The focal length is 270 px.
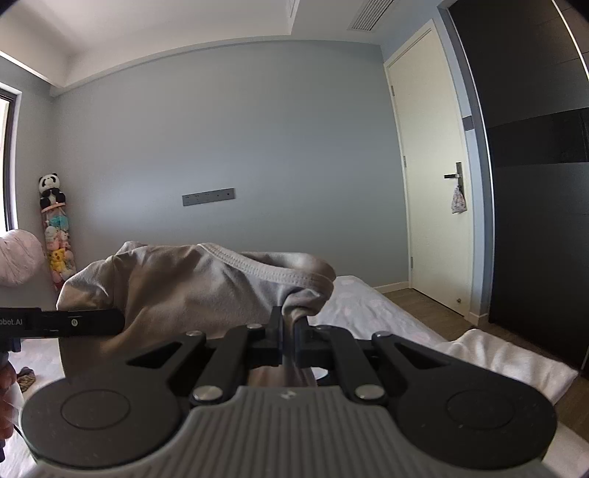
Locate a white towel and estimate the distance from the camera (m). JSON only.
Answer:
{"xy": [507, 360], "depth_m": 0.365}

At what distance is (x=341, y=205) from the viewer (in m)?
2.269

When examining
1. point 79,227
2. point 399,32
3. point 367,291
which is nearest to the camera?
point 367,291

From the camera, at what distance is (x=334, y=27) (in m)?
1.834

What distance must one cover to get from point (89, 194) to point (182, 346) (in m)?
2.631

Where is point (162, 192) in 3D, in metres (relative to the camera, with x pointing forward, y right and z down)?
(2.084, -1.047, -0.459)

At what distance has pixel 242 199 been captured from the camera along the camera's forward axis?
85.72 inches

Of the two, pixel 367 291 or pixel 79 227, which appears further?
pixel 79 227

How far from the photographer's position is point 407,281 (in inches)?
96.68

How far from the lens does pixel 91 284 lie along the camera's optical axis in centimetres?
16.2

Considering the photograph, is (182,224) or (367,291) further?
(182,224)

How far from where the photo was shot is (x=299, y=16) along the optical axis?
1.663m

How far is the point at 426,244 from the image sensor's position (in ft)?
6.926

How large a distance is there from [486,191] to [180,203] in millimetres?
2233

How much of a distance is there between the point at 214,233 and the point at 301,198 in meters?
0.760

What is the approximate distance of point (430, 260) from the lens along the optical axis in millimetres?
2087

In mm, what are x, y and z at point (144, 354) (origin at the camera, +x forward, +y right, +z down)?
(70, -43, 32)

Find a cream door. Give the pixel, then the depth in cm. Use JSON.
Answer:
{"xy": [430, 165], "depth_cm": 187.9}

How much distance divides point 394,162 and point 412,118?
0.449 metres
